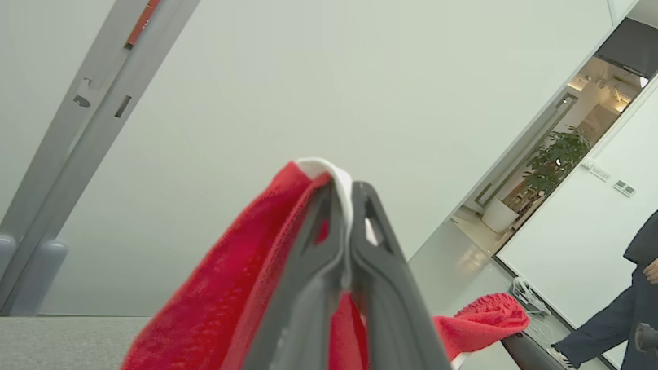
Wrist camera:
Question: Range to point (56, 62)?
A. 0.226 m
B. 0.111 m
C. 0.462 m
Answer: C. 0.462 m

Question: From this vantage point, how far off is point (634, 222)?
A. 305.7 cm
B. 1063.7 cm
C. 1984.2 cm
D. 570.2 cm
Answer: A. 305.7 cm

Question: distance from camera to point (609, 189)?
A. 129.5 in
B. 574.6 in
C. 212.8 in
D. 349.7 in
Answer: A. 129.5 in

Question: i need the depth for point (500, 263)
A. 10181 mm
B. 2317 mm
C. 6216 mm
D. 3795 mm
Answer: D. 3795 mm

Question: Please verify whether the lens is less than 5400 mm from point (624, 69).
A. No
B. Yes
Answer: B. Yes

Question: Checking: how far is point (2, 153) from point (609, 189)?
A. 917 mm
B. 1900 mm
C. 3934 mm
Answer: C. 3934 mm

